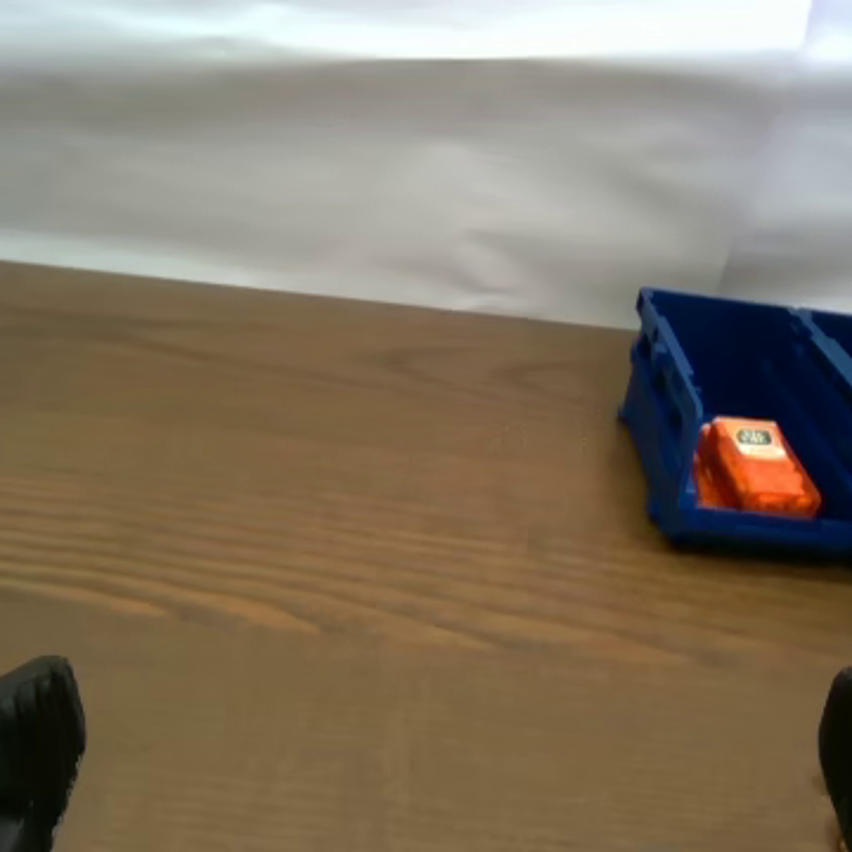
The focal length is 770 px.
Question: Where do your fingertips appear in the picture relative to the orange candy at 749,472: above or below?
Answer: The fingertips appear below the orange candy at 749,472 in the picture.

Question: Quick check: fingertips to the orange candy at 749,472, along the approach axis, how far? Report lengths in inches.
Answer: Still 10.4 in.

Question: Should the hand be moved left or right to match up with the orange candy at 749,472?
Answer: Going by the photo, right.

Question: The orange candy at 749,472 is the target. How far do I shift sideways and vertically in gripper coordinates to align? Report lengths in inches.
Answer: Move the gripper 5.4 in to the right and 4.4 in down.

